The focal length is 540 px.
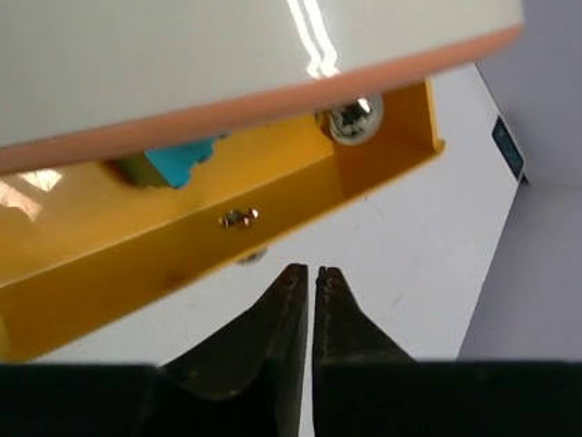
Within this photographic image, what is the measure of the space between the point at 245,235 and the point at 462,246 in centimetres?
48.5

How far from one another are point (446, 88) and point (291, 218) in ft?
1.394

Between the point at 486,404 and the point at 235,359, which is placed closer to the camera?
the point at 486,404

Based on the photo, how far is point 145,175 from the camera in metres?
0.231

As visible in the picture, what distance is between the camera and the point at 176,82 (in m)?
0.109

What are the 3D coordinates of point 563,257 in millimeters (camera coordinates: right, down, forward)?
(376, 53, 716)

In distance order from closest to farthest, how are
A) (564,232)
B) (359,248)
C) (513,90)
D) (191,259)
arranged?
(191,259), (359,248), (513,90), (564,232)

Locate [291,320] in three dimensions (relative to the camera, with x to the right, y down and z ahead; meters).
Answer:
(0.000, 0.019, 0.101)

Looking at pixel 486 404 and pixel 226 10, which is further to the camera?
pixel 226 10

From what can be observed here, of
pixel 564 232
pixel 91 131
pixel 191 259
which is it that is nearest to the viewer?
pixel 91 131

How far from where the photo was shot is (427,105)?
268mm

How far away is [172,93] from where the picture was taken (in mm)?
109

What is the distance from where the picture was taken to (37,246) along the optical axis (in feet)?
0.737

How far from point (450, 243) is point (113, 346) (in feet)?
1.357

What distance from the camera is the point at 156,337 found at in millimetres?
376

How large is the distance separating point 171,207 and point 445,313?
18.34 inches

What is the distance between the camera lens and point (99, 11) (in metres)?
0.108

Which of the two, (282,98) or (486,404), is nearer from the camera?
(486,404)

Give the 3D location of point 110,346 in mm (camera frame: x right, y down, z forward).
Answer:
(-115, 82, 354)

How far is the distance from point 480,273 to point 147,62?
0.656m

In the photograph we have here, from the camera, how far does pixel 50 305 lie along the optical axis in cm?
18.9

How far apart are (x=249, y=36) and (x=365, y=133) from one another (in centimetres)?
7.2

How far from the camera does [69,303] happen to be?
0.619 feet
